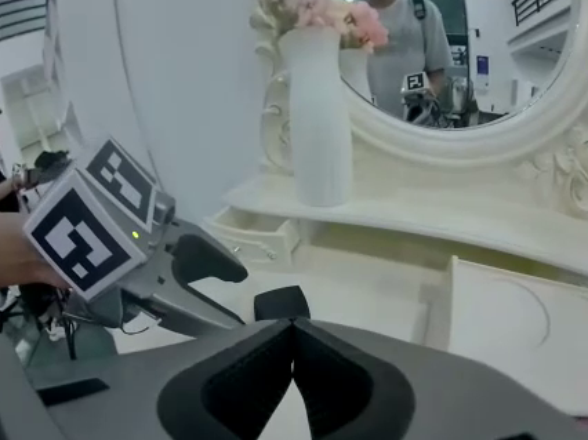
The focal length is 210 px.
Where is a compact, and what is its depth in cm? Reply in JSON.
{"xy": [280, 302], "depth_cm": 24.9}
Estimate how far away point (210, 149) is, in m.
0.574
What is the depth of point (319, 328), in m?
0.090
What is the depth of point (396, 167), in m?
0.307
